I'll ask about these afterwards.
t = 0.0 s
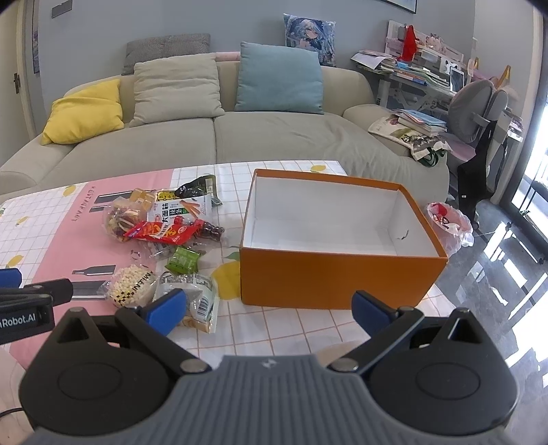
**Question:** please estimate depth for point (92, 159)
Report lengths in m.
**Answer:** 0.750 m.

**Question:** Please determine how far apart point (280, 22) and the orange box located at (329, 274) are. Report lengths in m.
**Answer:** 1.561 m.

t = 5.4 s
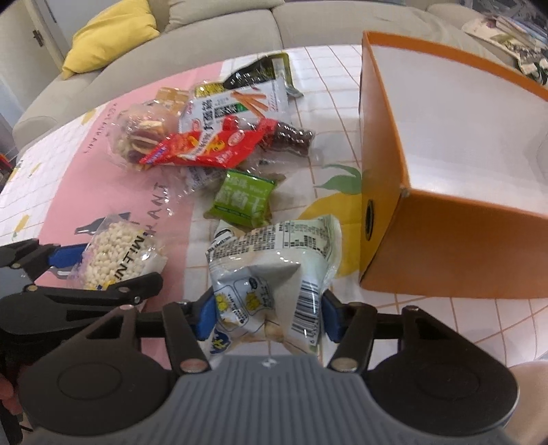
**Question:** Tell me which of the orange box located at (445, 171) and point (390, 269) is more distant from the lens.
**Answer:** The orange box located at (445, 171).

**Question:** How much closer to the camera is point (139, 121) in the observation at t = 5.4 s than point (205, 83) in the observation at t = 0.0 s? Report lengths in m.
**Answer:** 0.809 m.

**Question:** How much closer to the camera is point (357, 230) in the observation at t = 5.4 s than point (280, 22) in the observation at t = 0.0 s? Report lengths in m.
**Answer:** 0.960 m.

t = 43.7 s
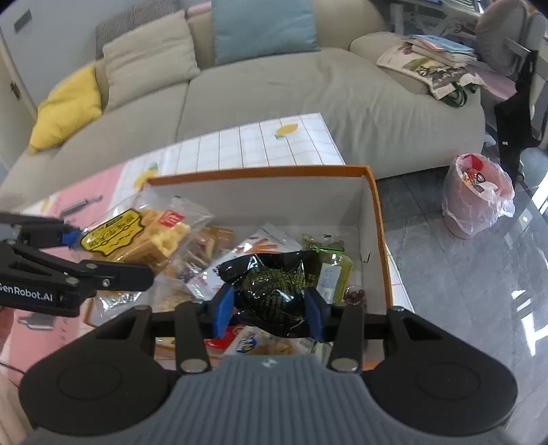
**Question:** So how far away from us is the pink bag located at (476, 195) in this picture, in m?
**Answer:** 0.550 m.

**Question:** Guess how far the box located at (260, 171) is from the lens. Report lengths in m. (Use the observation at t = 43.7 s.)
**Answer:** 0.294 m.

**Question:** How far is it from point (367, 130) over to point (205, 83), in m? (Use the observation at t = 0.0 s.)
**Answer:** 0.828 m.

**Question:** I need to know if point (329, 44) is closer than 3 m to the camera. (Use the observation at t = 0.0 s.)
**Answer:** Yes.

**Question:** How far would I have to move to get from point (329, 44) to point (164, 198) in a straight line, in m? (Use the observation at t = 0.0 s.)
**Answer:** 1.415 m.

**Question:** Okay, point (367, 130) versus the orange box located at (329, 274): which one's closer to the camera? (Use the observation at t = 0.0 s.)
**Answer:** The orange box located at (329, 274).

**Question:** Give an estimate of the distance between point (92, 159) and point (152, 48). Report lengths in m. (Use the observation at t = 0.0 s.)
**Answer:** 0.815 m.

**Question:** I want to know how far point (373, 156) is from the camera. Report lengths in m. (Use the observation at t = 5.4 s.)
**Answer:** 0.159 m.

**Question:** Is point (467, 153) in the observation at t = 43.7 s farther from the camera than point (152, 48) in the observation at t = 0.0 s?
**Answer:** No.

